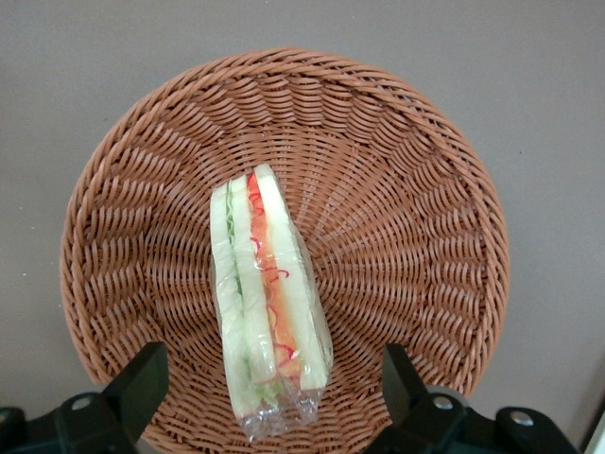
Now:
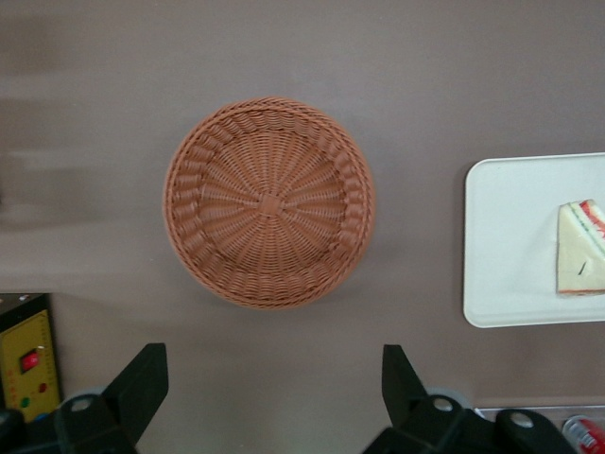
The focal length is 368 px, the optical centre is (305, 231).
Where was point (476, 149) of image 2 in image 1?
out of view
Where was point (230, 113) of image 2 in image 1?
[288, 69]
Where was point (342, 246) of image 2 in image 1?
hidden
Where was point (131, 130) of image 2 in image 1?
[87, 23]
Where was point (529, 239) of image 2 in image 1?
out of view
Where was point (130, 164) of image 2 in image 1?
[58, 85]
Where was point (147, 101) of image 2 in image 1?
out of view
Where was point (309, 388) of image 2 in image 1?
out of view
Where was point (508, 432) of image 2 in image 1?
on the gripper
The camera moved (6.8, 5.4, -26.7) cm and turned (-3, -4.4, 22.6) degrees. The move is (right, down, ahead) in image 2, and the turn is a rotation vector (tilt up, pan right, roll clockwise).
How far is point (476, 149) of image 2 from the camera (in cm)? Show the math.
Same point in image 1: out of view, so can't triangulate
Depth by eye: about 54.7 cm
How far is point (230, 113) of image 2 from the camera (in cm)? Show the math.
Same point in image 1: (288, 69)
Lens distortion: small
With the camera's turn undone = (288, 69) rotated by (3, 4.4, -22.6) degrees = (250, 61)
Parallax in y = 61 - 113 = -52 px
Pixels from centre = 61 - 231 = -170 px
Depth = (focal length * move down - pixels from centre * move ahead) / parallax = (368 * 5.4 - (-170) * (-26.7)) / (-52) = (1987.2 - 4539) / (-52) = -2551.8 / (-52) = 49.1 cm
